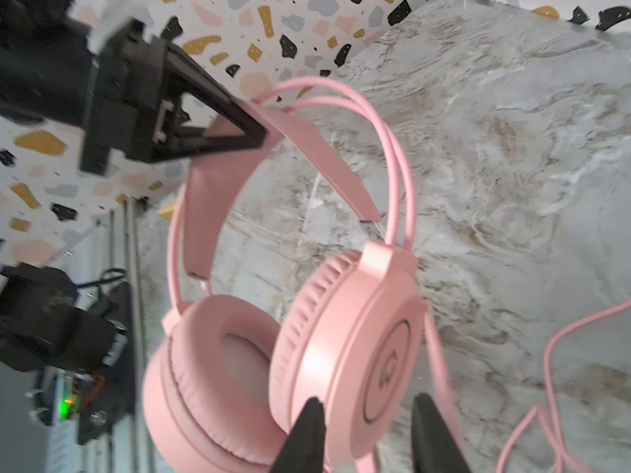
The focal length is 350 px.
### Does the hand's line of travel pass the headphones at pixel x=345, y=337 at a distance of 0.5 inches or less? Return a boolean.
false

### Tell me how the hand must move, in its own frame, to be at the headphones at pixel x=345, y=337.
left 0.3 inches, then down 1.1 inches, then forward 2.1 inches

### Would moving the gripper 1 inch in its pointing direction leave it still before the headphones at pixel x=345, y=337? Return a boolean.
true

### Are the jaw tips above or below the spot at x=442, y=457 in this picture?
above

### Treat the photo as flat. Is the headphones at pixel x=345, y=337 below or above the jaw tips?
above

